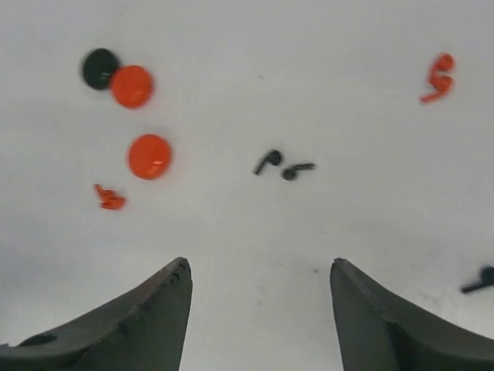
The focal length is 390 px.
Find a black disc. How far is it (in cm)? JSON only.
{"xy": [100, 65], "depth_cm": 45.4}
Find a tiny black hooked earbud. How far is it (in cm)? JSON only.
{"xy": [274, 157], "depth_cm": 38.5}
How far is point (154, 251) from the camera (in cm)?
41.5
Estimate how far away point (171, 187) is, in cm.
42.2
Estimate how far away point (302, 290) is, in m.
0.365
